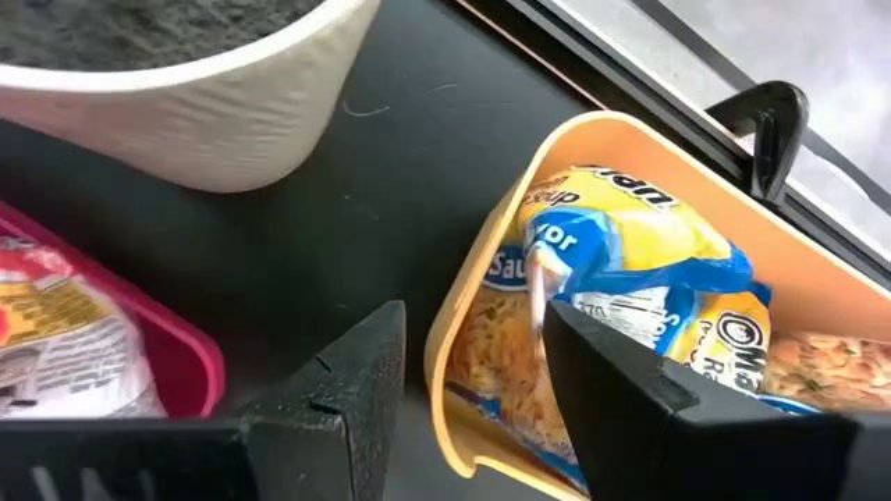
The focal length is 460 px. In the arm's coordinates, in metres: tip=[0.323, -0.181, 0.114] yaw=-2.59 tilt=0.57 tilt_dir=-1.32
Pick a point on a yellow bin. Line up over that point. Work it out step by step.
Yellow bin: pixel (481, 298)
Where the gripper would land: (451, 325)
Error right in the image ≈ 0.012 m
Error up in the image ≈ 0.009 m
Image right, in the arm's axes = (cos(yaw), sin(yaw)) = (cos(-2.59), sin(-2.59)) = (-0.852, -0.524)
Image up, in the arm's axes = (-sin(yaw), cos(yaw)) = (0.524, -0.852)
Move = error right * image right + error up * image up = 0.012 * (-0.852, -0.524) + 0.009 * (0.524, -0.852) = (-0.006, -0.014) m
Target = tip + move = (0.323, -0.181) + (-0.006, -0.014) = (0.317, -0.195) m
Length of the move = sqrt((-0.006)^2 + (-0.014)^2) = 0.015 m
Lined up already (within 0.02 m)? 0.015 < 0.02, so yes
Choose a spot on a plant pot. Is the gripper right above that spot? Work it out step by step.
Plant pot: pixel (196, 103)
Where the gripper would land: (451, 325)
Error right in the image ≈ -0.065 m
Error up in the image ≈ 0.042 m
Image right, in the arm's axes = (cos(yaw), sin(yaw)) = (cos(-2.59), sin(-2.59)) = (-0.852, -0.524)
Image up, in the arm's axes = (-sin(yaw), cos(yaw)) = (0.524, -0.852)
Move = error right * image right + error up * image up = -0.065 * (-0.852, -0.524) + 0.042 * (0.524, -0.852) = (0.077, -0.002) m
Target = tip + move = (0.323, -0.181) + (0.077, -0.002) = (0.400, -0.183) m
Length of the move = sqrt(0.077^2 + (-0.002)^2) = 0.077 m
Lined up (within 0.02 m)? 0.077 >= 0.02, so no
